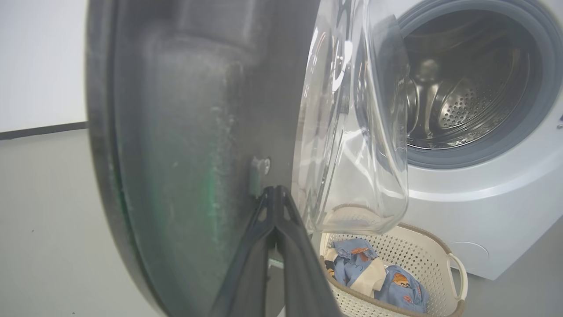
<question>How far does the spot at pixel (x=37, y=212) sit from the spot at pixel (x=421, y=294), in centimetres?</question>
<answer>Going straight from the spot at pixel (x=421, y=294) to the spot at pixel (x=37, y=212) covers 118.6 cm.</answer>
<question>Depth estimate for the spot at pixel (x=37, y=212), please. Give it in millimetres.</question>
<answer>The spot at pixel (x=37, y=212) is at a depth of 700 mm.</answer>
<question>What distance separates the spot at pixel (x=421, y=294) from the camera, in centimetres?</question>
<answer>From the viewpoint of this photo, the spot at pixel (x=421, y=294) is 49.0 cm away.</answer>
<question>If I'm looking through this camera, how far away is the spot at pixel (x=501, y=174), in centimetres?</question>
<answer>The spot at pixel (x=501, y=174) appears at a camera distance of 43.2 cm.</answer>
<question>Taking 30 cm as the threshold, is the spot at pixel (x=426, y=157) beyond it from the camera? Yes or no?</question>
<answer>Yes.</answer>
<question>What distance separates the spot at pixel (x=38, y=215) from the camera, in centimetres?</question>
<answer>The estimated depth of the spot at pixel (x=38, y=215) from the camera is 69.7 cm.</answer>
